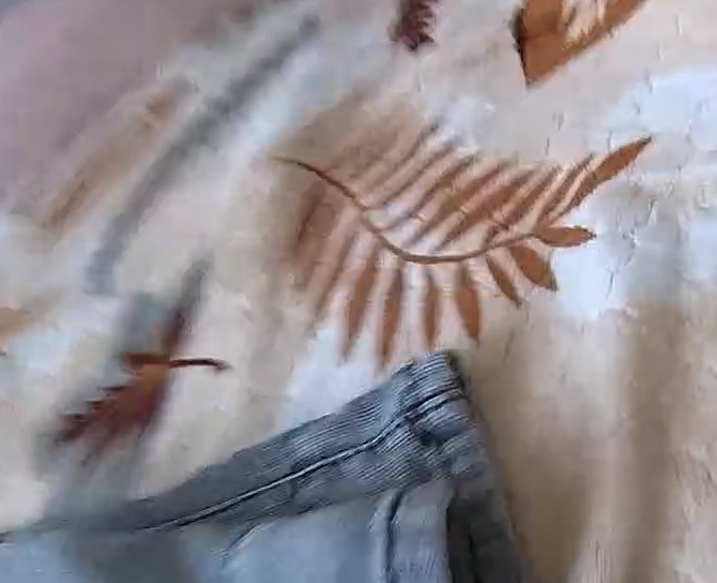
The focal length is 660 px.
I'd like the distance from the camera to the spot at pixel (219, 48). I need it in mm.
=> roughly 530 mm
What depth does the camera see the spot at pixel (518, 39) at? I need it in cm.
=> roughly 32.7 cm
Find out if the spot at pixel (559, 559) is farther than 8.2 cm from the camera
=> yes
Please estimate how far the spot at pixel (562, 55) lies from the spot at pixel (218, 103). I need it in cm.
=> roughly 24.8 cm
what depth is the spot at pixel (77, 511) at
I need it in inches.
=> roughly 11.4 in
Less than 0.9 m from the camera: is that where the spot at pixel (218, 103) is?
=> yes
